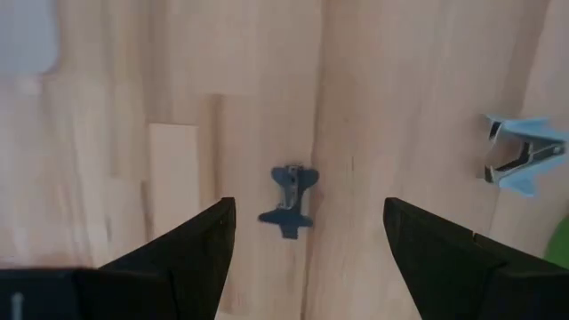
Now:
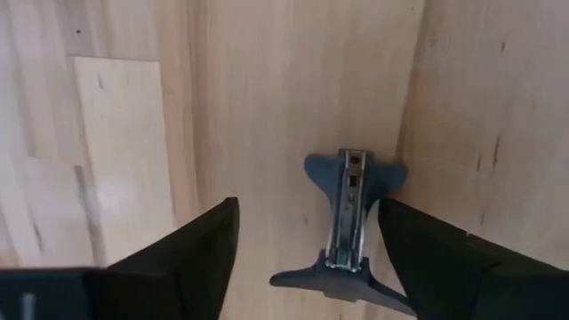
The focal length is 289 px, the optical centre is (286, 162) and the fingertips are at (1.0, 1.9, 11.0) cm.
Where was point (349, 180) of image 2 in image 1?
[291, 180]
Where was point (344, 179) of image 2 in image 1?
[289, 179]
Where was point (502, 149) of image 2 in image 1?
[356, 162]
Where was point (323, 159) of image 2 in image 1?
[279, 169]
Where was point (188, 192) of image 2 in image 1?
[209, 195]
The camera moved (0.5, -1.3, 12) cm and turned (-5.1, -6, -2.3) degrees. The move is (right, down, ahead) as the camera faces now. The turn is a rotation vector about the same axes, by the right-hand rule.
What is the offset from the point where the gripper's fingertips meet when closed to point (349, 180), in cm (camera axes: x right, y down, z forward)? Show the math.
Match in image 1: (291, 180)
Lens distortion: small
Corrected for the turn = (291, 180) rotated by (5.1, 6, 2.3) degrees = (321, 155)
Disparity in x = 321 − 349 = -28 px
Pixels from centre = 321 − 286 = 35 px
Depth = (focal length × move right − pixels from centre × move ahead) / disparity = (289 × 0.5 − 35 × 12) / (-28) = (144.5 − 420) / (-28) = -275.5 / (-28) = 9.8 cm
Right of the camera = (x − centre x) × depth / focal length = (349 − 286) × 9.8 / 289 = 2.1 cm
Down from the camera = (y − centre y) × depth / focal length = (180 − 162) × 9.8 / 289 = 0.6 cm
Offset = (right, down, depth) − fingertips = (2.1, 0.6, 9.8) − (1.0, 1.9, 11.0) = (1.1, -1.3, -1.2) cm
Would closing now pinch that exact spot? maybe
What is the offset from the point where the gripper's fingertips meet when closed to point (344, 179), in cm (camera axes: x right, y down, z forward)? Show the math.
Match in image 1: (289, 179)
Lens distortion: small
Corrected for the turn = (289, 179) rotated by (5.1, 6, 2.3) degrees = (319, 154)
Disparity in x = 319 − 344 = -25 px
Pixels from centre = 319 − 286 = 33 px
Depth = (focal length × move right − pixels from centre × move ahead) / disparity = (289 × 0.5 − 33 × 12) / (-25) = (144.5 − 396) / (-25) = -251.5 / (-25) = 10.1 cm
Right of the camera = (x − centre x) × depth / focal length = (344 − 286) × 10.1 / 289 = 2.0 cm
Down from the camera = (y − centre y) × depth / focal length = (179 − 162) × 10.1 / 289 = 0.6 cm
Offset = (right, down, depth) − fingertips = (2.0, 0.6, 10.1) − (1.0, 1.9, 11.0) = (1.0, -1.3, -0.9) cm
Would closing now pinch that exact spot? maybe
